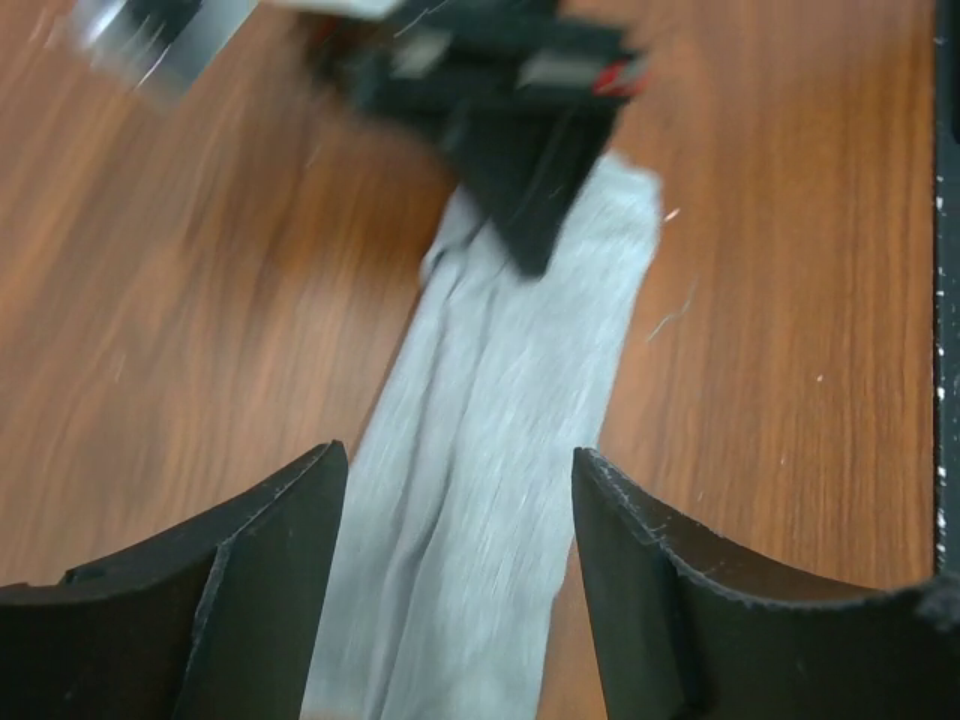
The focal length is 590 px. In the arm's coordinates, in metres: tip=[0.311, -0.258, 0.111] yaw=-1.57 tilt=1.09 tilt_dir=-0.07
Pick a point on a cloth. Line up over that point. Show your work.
Cloth: pixel (455, 539)
Going straight down, the gripper lands at: (433, 480)
Gap right in the picture ≈ 0.010 m
Gap up in the picture ≈ -0.024 m
Picture right, in the arm's axes = (cos(yaw), sin(yaw)) = (cos(-1.57), sin(-1.57)) = (0.001, -1.000)
Picture up, in the arm's axes = (-sin(yaw), cos(yaw)) = (1.000, 0.001)
Move = gap right × picture right + gap up × picture up = 0.010 × (0.001, -1.000) + (-0.024) × (1.000, 0.001) = (-0.024, -0.010) m
New position = tip + move = (0.311, -0.258) + (-0.024, -0.010) = (0.287, -0.268) m
Length of the move = √((-0.024)² + (-0.010)²) = 0.026 m
Lined up before the move (within 0.02 m)? 0.026 ≥ 0.02, so no
